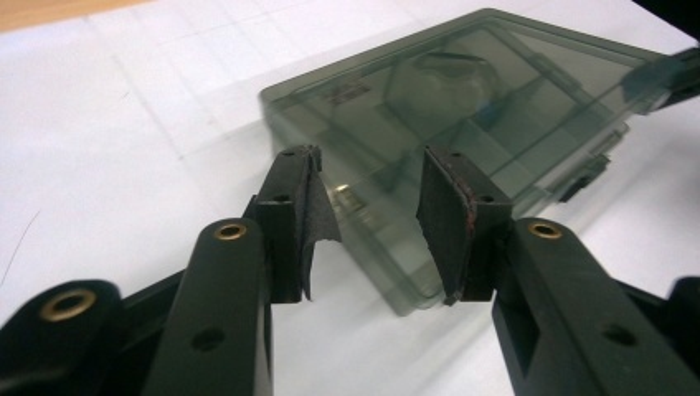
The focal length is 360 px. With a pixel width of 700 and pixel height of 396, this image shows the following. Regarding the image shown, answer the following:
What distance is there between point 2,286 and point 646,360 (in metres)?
0.31

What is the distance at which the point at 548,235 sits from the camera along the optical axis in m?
0.08

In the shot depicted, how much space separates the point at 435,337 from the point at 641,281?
0.19m

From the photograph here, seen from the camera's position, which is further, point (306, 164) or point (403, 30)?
point (403, 30)

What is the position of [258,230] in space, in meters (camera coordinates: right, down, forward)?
(-0.020, 0.007, 0.078)

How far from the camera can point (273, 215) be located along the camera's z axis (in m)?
0.08

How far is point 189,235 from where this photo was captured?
25.5 centimetres

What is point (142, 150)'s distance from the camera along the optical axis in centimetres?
28.4

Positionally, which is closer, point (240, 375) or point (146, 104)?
point (240, 375)

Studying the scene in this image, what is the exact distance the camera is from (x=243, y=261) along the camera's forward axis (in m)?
0.07

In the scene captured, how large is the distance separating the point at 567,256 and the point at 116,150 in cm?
31.3

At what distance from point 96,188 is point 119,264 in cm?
6.6

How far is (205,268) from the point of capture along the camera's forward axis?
0.07m

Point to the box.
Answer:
(496,116)

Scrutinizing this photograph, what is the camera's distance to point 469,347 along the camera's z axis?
25.3cm

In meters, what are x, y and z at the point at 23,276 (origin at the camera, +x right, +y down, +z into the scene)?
(-0.204, 0.049, 0.223)

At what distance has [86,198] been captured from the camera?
0.26 m
